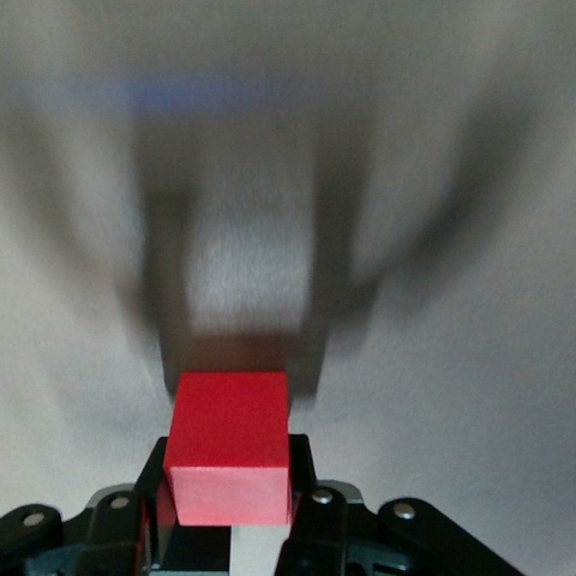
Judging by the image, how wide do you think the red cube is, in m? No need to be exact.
approx. 0.03 meters

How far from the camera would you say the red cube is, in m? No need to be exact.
approx. 0.13 meters

